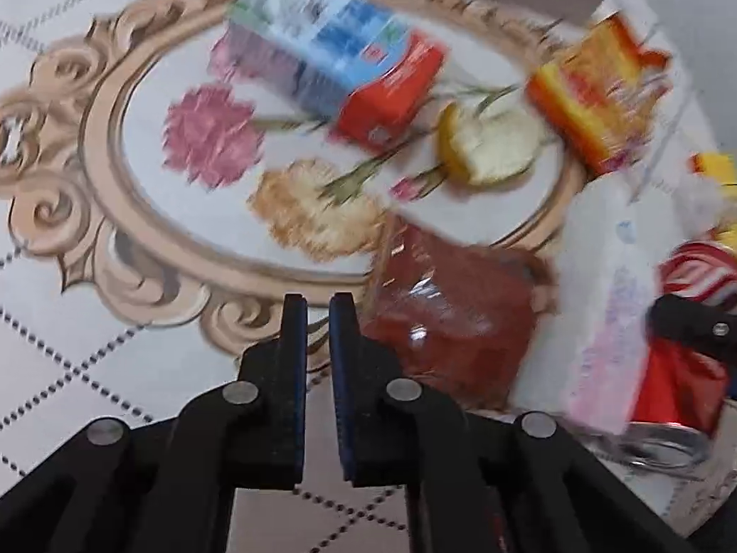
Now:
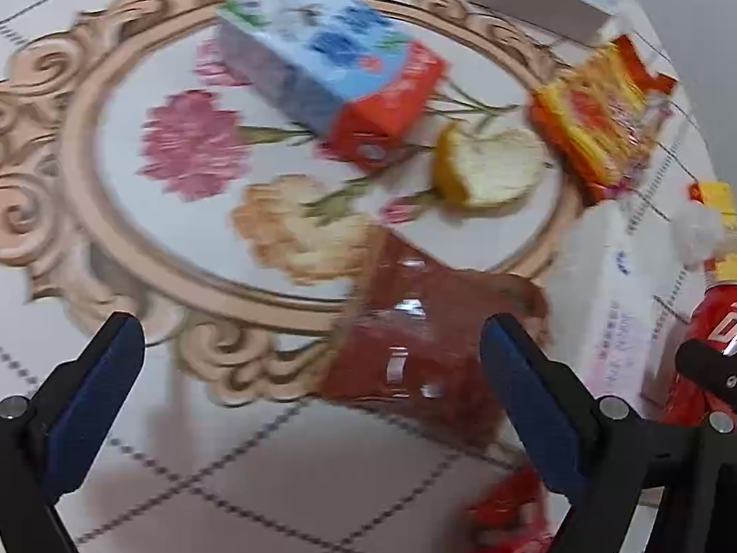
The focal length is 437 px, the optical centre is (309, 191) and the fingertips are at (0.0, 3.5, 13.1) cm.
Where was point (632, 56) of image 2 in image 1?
[624, 34]
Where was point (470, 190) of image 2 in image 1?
[474, 168]
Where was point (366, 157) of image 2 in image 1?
[374, 141]
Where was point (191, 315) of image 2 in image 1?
[217, 294]
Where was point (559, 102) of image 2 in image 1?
[556, 81]
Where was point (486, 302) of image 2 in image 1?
[495, 277]
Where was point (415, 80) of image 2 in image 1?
[417, 67]
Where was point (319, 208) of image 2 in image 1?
[332, 189]
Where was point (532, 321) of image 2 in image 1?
[539, 290]
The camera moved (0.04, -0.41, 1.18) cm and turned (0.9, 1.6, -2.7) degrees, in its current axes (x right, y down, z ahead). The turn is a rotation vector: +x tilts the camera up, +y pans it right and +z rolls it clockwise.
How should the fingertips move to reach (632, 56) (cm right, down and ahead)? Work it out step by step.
Same point in image 1: (624, 34)
Lens distortion: too large to triangulate
Depth: about 21.1 cm
Right of the camera: about 20.4 cm
Down from the camera: about -8.6 cm
Offset = (right, down, depth) - fingertips = (20.4, -8.6, 21.1) - (0.0, 3.5, 13.1) = (20.4, -12.1, 8.0) cm
Between the fingers? no
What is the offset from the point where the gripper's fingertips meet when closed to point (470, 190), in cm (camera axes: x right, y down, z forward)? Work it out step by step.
Same point in image 1: (474, 168)
Lens distortion: small
Without the rotation = (474, 168) rotated by (-0.9, -1.6, 2.7) degrees = (461, 183)
Disparity in x = 461 - 470 = -9 px, too small to triangulate
Depth: about 16.3 cm
Right of the camera: about 6.3 cm
Down from the camera: about 0.0 cm
Offset = (right, down, depth) - fingertips = (6.3, 0.0, 16.3) - (0.0, 3.5, 13.1) = (6.3, -3.5, 3.2) cm
Between the fingers? no
